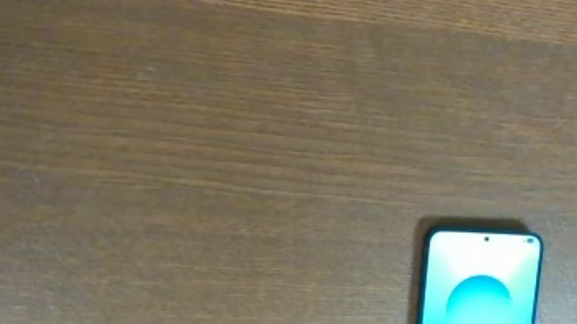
(1) Report the depth value at the spot at (518, 89). Roughly is fine.
Solution: about 32 centimeters
(2) Say the depth of the spot at (170, 198). Roughly is fine.
Solution: about 31 centimeters
(3) What's the camera's distance to the spot at (375, 12)? Roughly is fine.
Solution: about 31 centimeters
